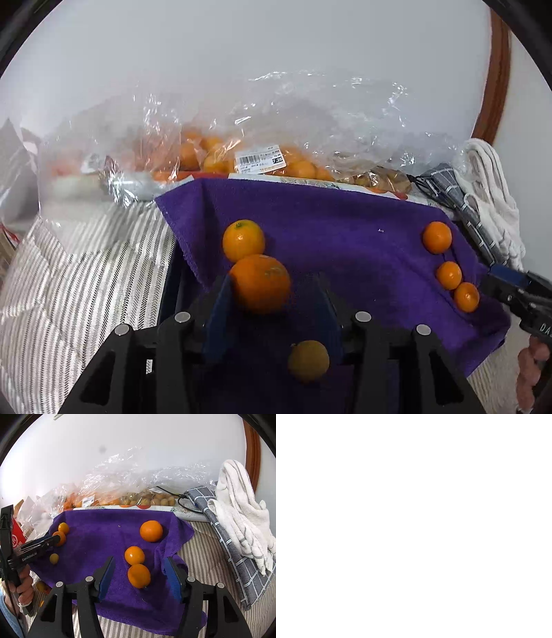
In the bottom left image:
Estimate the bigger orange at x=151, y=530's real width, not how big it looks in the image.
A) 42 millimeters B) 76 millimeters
A

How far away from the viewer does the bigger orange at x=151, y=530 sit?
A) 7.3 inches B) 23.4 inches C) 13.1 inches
A

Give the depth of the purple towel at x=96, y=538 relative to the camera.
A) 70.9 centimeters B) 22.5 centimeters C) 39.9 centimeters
B

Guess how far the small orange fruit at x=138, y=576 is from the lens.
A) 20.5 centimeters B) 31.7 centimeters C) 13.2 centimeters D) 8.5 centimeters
C

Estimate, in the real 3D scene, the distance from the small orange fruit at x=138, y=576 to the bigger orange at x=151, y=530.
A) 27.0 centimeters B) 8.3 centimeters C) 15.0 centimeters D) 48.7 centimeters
B

